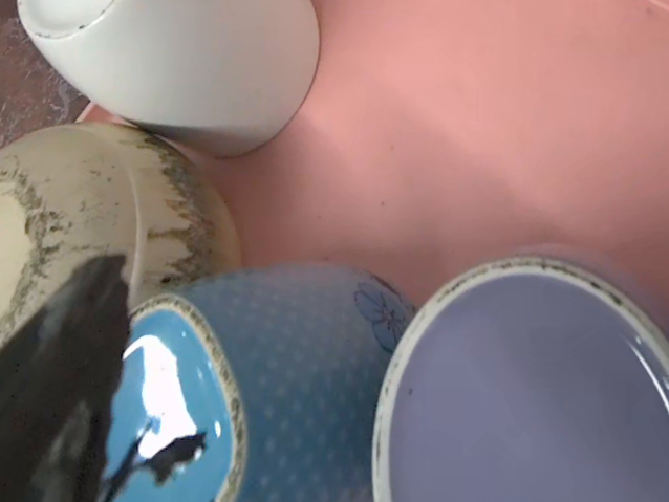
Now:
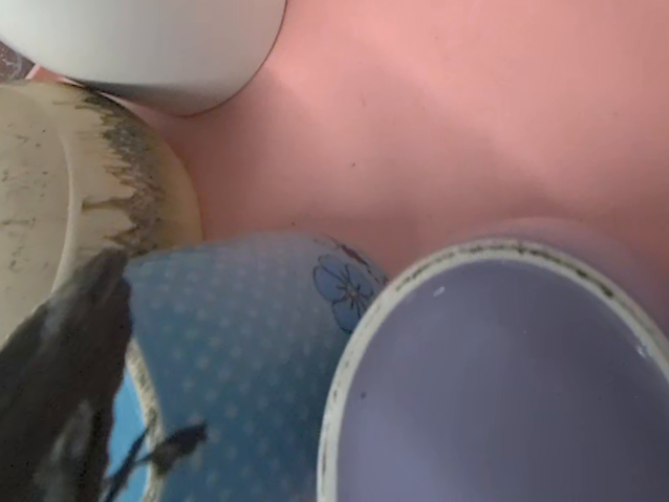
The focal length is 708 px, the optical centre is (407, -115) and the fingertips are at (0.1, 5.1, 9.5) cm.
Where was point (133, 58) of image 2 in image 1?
[189, 103]
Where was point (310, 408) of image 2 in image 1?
[360, 408]
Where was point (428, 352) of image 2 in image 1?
[466, 355]
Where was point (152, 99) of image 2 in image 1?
[198, 141]
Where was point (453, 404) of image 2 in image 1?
[488, 397]
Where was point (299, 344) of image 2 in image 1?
[347, 357]
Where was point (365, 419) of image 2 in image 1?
[413, 412]
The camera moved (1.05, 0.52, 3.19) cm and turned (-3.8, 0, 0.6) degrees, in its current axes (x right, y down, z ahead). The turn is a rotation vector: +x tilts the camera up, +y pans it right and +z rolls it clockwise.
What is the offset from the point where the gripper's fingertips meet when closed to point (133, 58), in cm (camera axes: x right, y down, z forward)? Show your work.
In image 1: (189, 103)
Lens distortion: small
Without the rotation = (189, 103) rotated by (3.8, 0, -0.6) degrees = (195, 55)
Disparity in x = 195 − 133 = 62 px
Pixels from centre = 195 − 407 = -212 px
Depth = (focal length × move right − pixels from centre × move ahead) ÷ disparity = (708 × 1.05 − (-212) × 3.19) ÷ 62 = (743.4 − (-676.28)) ÷ 62 = 1419.68 ÷ 62 = 22.9 cm
Right of the camera ≈ -8.8 cm
Down from the camera ≈ 5.2 cm
Offset = (right, down, depth) − fingertips = (-8.8, 5.2, 22.9) − (0.1, 5.1, 9.5) = (-8.9, 0.1, 13.4) cm
Would closing now pinch that exact spot? no
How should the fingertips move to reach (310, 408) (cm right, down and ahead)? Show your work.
In image 1: (360, 408)
Lens distortion: small
Without the rotation = (360, 408) rotated by (3.8, 0, -0.6) degrees = (367, 339)
Disparity in y = 339 − 408 = -69 px
Pixels from centre = 339 − (-115) = 454 px
Depth = (focal length × move down − pixels from centre × move ahead) ÷ disparity = (708 × 0.52 − 454 × 3.19) ÷ (-69) = (368.16 − 1448.26) ÷ (-69) = -1080.1 ÷ (-69) = 15.7 cm
Right of the camera ≈ -2.1 cm
Down from the camera ≈ 10.8 cm
Offset = (right, down, depth) − fingertips = (-2.1, 10.8, 15.7) − (0.1, 5.1, 9.5) = (-2.2, 5.7, 6.2) cm
Would closing now pinch that exact spot? no
